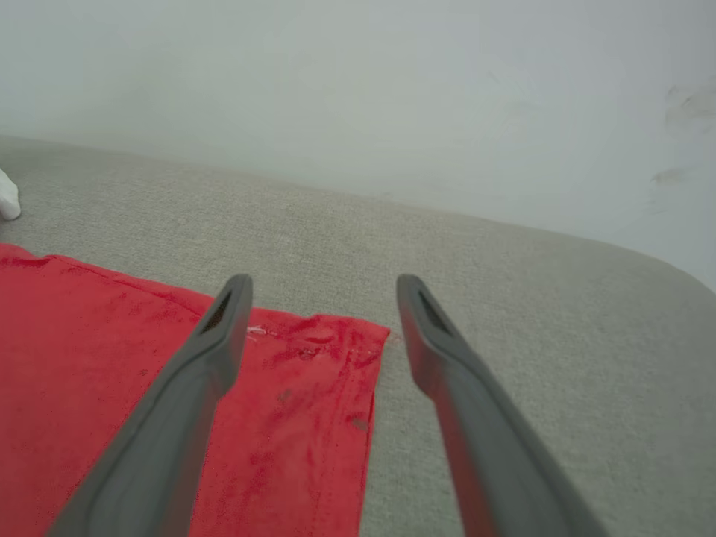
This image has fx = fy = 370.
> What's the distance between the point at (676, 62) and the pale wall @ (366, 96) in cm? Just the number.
34.5
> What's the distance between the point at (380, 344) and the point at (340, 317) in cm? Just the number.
2.8
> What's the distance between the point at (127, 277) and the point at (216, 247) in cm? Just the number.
6.2
